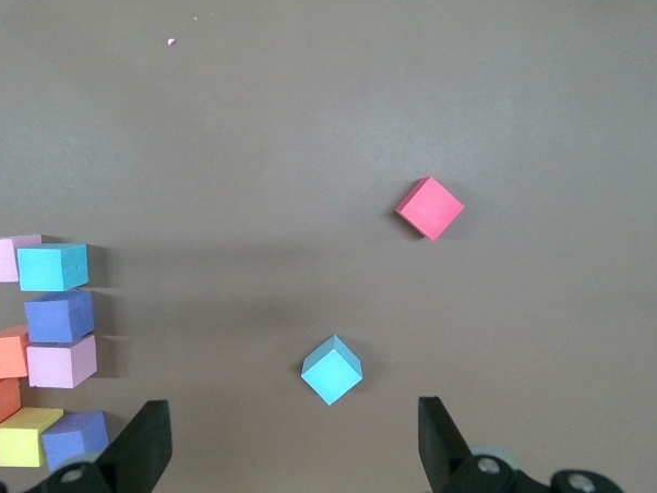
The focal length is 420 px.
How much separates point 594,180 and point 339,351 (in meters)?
0.43

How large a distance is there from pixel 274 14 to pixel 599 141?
47.7 cm

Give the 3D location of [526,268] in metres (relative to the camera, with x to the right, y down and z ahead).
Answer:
(0.284, 0.032, 0.607)

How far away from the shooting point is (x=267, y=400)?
0.64 metres

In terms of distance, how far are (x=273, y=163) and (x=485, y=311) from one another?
0.37 meters

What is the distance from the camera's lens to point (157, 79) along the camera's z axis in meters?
0.58

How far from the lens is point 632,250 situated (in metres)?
0.60

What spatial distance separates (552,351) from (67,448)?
2.370 feet

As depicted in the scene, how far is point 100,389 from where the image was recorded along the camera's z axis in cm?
64.6

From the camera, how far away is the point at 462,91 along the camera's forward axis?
0.58m

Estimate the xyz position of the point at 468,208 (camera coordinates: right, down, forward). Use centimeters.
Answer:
(19.8, -5.3, 59.8)

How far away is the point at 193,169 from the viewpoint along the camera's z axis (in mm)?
599

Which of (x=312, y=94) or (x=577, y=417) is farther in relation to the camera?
(x=577, y=417)

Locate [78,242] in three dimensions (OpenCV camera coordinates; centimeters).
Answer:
(-37.1, -0.6, 61.7)

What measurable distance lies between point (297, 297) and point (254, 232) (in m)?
0.11

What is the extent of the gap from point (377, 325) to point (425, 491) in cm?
28.0

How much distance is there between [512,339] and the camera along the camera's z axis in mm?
621

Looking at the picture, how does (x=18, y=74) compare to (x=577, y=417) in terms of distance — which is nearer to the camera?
(x=18, y=74)

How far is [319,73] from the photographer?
0.58 metres

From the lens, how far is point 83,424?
0.61 metres
